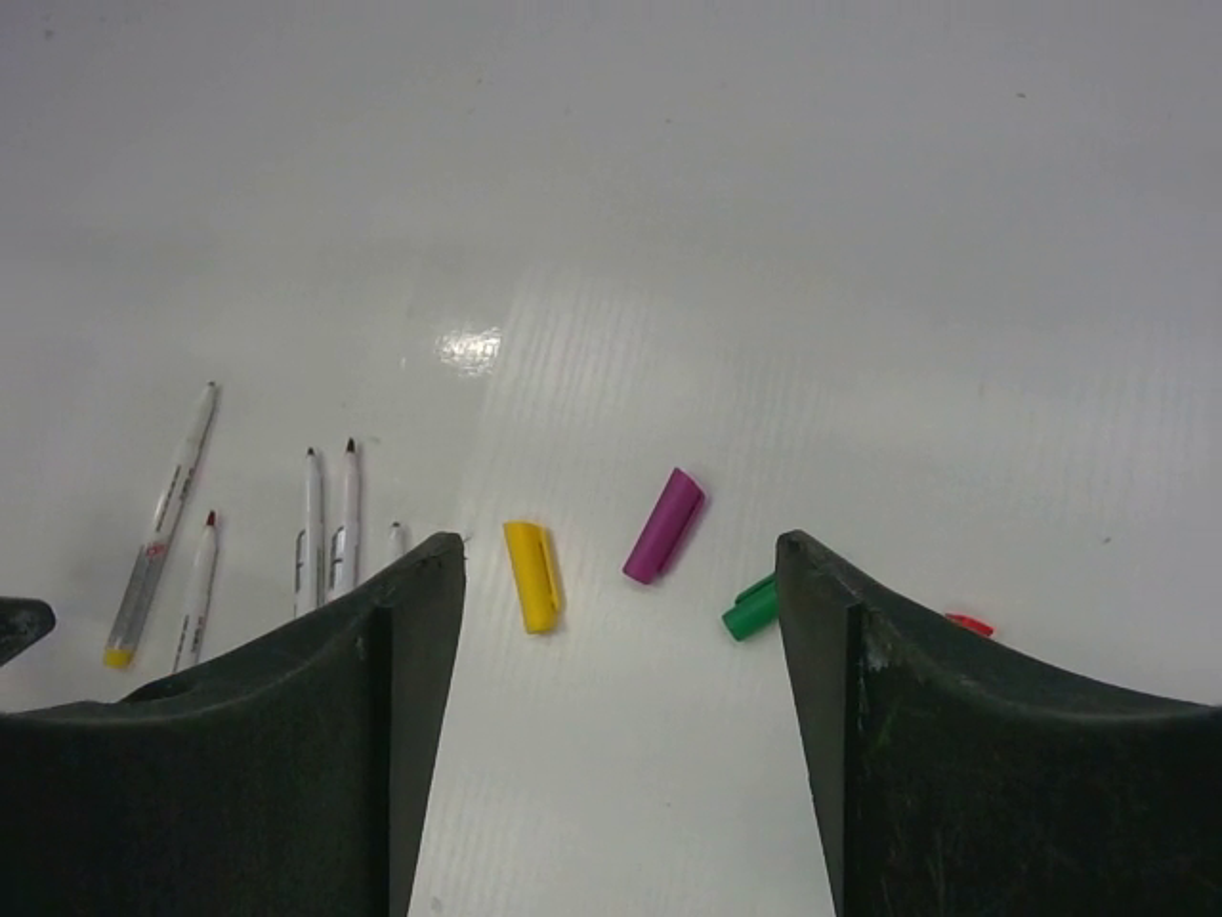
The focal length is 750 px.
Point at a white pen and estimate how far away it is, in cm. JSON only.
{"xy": [149, 562], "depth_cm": 32.4}
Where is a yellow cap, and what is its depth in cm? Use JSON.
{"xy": [527, 543], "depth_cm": 27.6}
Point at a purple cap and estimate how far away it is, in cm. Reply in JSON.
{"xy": [680, 501], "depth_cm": 26.4}
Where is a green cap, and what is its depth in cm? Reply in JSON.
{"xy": [753, 612], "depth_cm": 24.9}
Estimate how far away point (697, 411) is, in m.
0.278
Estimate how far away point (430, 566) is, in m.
0.125
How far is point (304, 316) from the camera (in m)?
0.339
